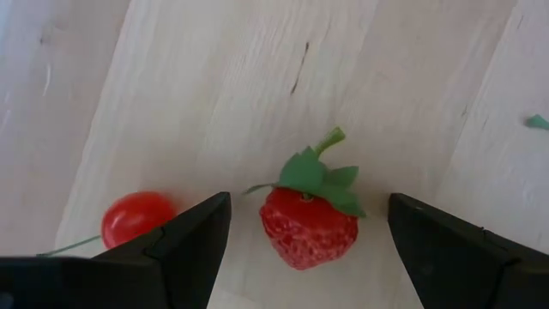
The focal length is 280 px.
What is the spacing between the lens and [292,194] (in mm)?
95

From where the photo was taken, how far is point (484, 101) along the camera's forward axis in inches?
4.01

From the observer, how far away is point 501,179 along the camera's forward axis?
0.337 ft

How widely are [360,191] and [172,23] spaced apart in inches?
3.79

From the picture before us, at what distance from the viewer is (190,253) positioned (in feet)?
0.250

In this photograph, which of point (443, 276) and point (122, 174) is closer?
point (443, 276)

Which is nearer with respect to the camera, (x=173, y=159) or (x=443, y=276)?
(x=443, y=276)

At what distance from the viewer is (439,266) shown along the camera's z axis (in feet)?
0.237

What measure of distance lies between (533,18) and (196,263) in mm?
143

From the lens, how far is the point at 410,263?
8.5 cm

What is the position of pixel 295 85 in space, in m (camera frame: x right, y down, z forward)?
(0.007, -0.027, 0.105)

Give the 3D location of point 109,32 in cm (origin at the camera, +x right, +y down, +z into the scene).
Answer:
(-6.5, -4.9, 10.7)

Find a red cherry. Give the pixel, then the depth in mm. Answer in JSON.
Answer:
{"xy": [135, 217], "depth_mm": 94}

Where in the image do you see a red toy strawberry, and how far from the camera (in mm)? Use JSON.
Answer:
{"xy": [306, 227], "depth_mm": 88}

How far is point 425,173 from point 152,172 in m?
0.105

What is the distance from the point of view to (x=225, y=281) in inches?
4.28

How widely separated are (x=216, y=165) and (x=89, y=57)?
2.58 inches

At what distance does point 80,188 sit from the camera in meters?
0.110
